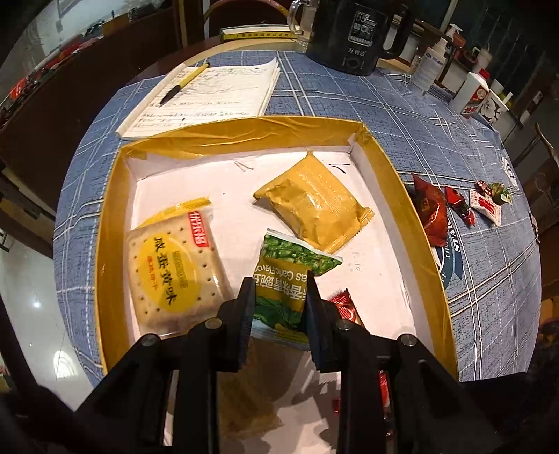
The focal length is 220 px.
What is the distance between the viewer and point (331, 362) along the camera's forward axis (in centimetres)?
6.3

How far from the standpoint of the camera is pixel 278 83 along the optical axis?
0.874ft

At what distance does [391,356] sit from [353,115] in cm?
28.9

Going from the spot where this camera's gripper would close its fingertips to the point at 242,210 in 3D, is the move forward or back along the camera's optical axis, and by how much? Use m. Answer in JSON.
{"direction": "forward", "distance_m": 0.041}

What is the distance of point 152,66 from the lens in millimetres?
351

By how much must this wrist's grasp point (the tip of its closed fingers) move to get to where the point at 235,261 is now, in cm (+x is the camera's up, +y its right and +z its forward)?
(1.2, -3.1, 2.4)

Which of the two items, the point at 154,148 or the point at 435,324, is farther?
the point at 154,148

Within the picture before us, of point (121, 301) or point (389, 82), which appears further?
point (389, 82)

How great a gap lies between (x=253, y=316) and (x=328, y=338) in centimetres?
5.4

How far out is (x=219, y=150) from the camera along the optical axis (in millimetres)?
179

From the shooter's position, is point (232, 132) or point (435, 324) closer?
point (435, 324)

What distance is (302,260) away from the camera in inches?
4.66

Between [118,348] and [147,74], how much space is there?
21.03 inches

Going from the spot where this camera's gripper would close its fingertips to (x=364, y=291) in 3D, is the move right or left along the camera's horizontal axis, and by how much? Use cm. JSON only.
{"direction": "right", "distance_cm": 6.9}

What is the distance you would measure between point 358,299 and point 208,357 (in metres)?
0.127

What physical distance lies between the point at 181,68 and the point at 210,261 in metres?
0.336

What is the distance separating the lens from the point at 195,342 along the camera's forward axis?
6.4cm

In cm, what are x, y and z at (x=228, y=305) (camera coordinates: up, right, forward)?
(-3.4, -2.2, 9.1)

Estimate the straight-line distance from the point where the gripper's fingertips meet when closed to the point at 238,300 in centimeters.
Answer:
4.1

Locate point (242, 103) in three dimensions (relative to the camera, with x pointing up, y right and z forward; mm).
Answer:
(145, -40, 214)

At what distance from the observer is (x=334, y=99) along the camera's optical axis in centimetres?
26.6

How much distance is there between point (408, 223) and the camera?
0.499ft

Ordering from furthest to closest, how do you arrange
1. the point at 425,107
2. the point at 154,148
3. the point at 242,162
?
1. the point at 425,107
2. the point at 242,162
3. the point at 154,148

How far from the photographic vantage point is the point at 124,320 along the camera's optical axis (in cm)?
11.4

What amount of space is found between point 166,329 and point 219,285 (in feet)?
0.155

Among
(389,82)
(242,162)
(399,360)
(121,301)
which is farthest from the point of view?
(389,82)

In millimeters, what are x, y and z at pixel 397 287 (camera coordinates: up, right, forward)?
(-49, 102, 159)
